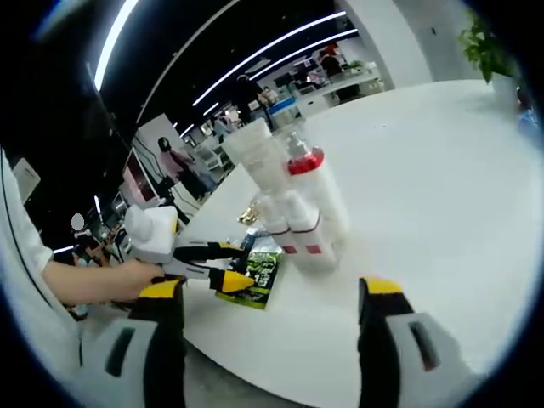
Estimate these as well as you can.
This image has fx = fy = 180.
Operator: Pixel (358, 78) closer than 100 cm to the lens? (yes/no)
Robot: no
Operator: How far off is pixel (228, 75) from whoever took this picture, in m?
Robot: That's 3.822 m.
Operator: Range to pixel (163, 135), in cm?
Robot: Approximately 372.5 cm.
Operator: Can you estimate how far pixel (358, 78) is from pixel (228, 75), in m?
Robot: About 3.451 m, straight-line.
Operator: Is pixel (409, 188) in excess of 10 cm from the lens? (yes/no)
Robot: yes
